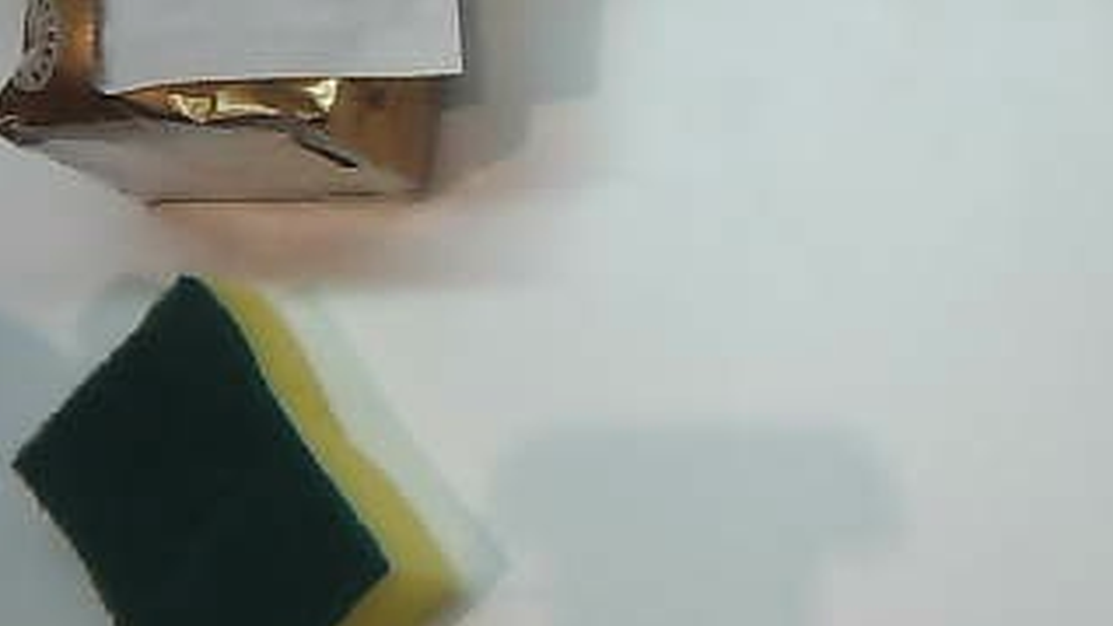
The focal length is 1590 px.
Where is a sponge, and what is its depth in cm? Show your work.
Location: (260, 561)
Endpoints: (110, 608), (348, 442)
Apparent size = sqrt((348 - 110)^2 + (608 - 442)^2) = 290 px
Actual size: about 7.0 cm
Depth = focal length * actual size / apparent size = 1590 * 7.0 / 290 = 38.4 cm
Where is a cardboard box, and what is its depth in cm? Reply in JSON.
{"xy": [229, 138], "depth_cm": 38.1}
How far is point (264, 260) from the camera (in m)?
0.43
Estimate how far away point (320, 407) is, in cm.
40.1
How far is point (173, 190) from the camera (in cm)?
43.2
